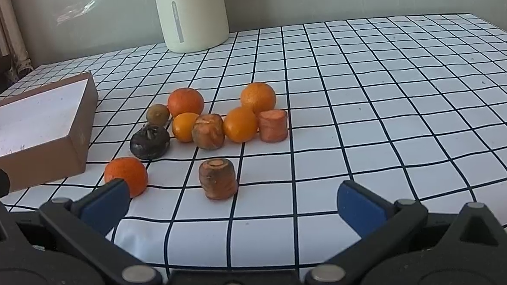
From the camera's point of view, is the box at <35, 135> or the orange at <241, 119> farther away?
the box
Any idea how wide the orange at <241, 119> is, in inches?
1.3 inches
